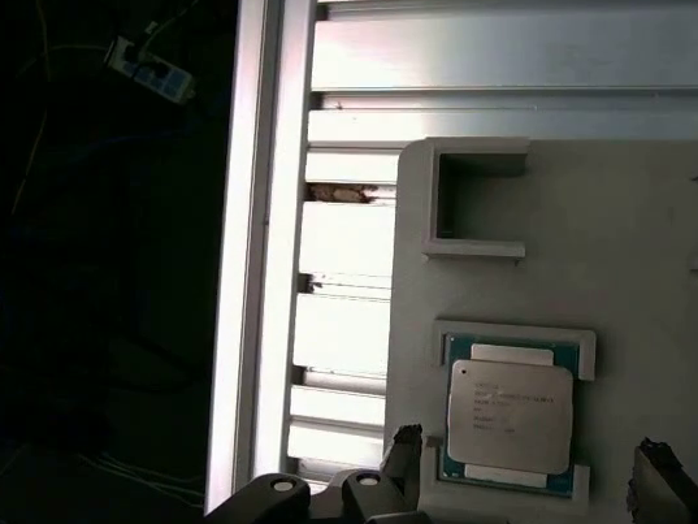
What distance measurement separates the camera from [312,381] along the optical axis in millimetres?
224

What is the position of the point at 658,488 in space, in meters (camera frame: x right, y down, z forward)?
(0.077, 0.057, 0.127)

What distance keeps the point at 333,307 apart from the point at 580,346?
9.7cm

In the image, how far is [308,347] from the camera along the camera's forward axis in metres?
0.22

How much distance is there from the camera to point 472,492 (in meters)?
0.20

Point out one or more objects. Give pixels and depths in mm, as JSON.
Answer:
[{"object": "tray", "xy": [671, 327], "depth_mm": 183}, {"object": "cpu", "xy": [510, 415], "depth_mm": 183}, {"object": "slatted bench", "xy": [359, 66], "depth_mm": 220}]

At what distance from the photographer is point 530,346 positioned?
184mm

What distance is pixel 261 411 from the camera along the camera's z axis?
0.23m

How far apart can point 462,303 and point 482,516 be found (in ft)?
0.27

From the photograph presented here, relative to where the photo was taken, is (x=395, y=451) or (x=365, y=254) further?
(x=365, y=254)

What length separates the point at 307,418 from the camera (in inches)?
8.80

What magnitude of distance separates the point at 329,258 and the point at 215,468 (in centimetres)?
10.6

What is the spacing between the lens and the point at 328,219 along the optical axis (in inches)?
8.70

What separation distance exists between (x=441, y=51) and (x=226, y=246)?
0.406ft

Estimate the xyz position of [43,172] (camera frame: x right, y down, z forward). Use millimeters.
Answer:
(-702, -206, 1181)

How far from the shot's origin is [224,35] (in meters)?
1.09

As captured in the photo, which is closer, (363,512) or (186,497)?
(363,512)

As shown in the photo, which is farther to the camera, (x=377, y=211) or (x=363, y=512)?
(x=377, y=211)
